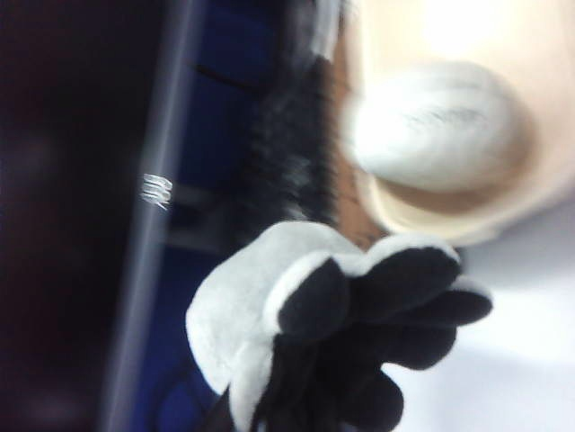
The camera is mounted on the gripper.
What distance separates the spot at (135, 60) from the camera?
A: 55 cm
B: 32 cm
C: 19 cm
B
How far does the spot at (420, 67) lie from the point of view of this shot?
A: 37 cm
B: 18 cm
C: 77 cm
B
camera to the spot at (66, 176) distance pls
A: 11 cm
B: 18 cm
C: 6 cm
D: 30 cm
D
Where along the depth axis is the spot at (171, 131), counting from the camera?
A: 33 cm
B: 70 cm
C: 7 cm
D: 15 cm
A
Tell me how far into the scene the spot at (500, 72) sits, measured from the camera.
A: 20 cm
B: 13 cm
A
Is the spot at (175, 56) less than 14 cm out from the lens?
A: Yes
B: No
B
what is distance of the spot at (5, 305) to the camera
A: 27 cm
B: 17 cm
A
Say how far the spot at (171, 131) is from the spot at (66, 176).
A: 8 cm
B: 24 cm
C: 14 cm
A
